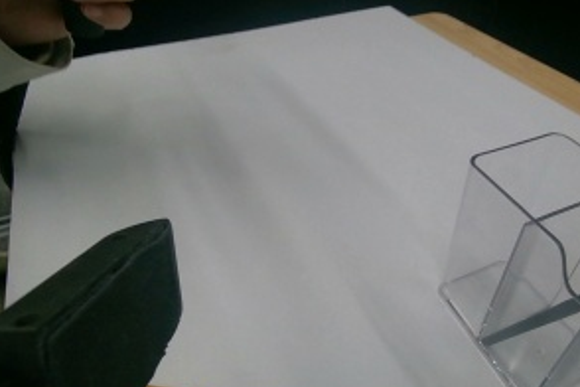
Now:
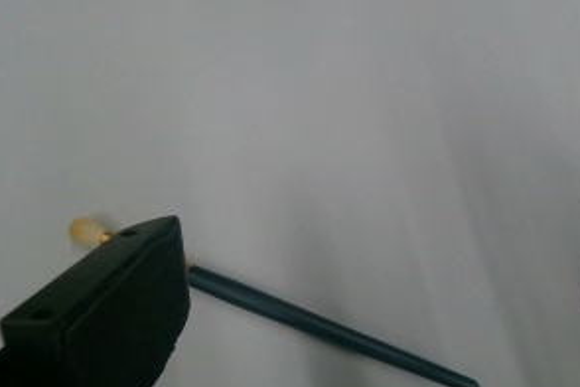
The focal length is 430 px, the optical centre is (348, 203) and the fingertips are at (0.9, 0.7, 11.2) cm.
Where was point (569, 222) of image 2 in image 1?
[435, 316]
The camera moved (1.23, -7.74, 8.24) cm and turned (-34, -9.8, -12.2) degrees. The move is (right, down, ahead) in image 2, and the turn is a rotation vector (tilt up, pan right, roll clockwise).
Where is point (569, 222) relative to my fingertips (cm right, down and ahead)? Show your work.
Match in image 1: (435, 316)
Lens distortion: small
With the camera's turn undone = (435, 316) rotated by (34, 9.8, 12.2) degrees = (519, 79)
Parallax in y = 79 − 222 = -143 px
Pixels from centre = 79 − 203 = -124 px
Depth = (focal length × move down − pixels from centre × move ahead) ÷ parallax = (430 × (-7.74) − (-124) × 8.24) ÷ (-143) = (-3328.2 − (-1021.76)) ÷ (-143) = -2306.44 ÷ (-143) = 16.1 cm
Right of the camera = (x − centre x) × depth ÷ focal length = (569 − 348) × 16.1 ÷ 430 = 8.3 cm
Down from the camera = (y − centre y) × depth ÷ focal length = (222 − 203) × 16.1 ÷ 430 = 0.7 cm
Offset = (right, down, depth) − fingertips = (8.3, 0.7, 16.1) − (0.9, 0.7, 11.2) = (7.4, 0.0, 4.9) cm
Between the fingers? no
